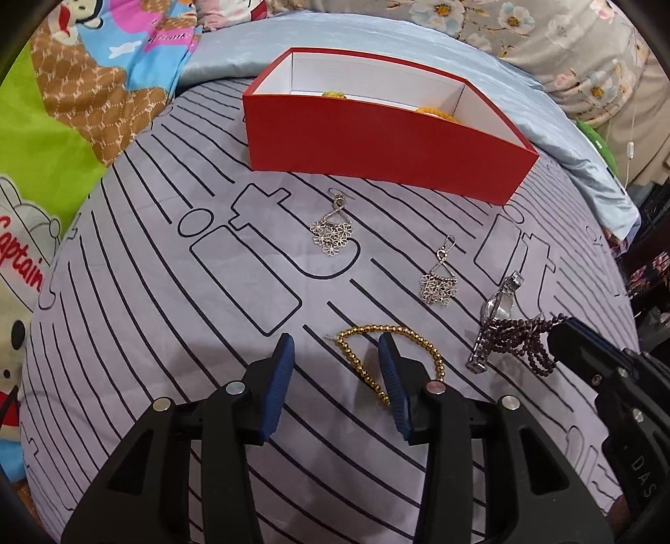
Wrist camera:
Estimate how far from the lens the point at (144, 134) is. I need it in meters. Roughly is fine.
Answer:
approximately 0.21m
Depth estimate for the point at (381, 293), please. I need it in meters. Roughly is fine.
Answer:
approximately 0.15m
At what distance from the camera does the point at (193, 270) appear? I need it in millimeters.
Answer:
approximately 137mm
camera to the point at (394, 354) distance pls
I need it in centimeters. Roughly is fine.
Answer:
approximately 10cm
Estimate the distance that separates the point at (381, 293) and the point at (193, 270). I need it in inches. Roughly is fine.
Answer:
approximately 4in
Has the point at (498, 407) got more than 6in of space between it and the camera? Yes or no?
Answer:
no
